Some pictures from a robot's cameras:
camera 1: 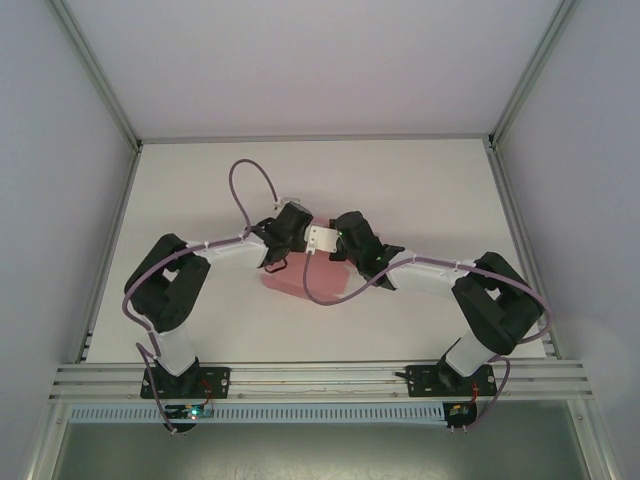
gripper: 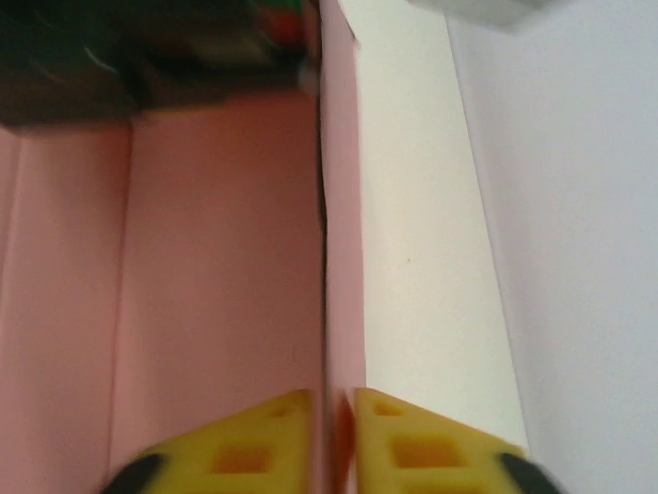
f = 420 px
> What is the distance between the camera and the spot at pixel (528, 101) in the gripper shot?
43.9 centimetres
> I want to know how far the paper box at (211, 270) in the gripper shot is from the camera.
17.6 centimetres
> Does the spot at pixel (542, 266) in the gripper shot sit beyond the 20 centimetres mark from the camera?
yes
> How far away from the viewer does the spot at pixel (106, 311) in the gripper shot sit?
17.7 centimetres
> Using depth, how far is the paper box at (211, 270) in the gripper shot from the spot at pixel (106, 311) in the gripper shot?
4.9 centimetres
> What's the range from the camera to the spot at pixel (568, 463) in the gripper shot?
48.3 centimetres
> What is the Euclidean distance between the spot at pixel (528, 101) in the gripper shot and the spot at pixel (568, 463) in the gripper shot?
41.7 centimetres
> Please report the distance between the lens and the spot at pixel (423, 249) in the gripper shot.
33.9 centimetres
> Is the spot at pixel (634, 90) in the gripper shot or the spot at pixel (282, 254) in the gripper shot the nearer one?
the spot at pixel (282, 254) in the gripper shot
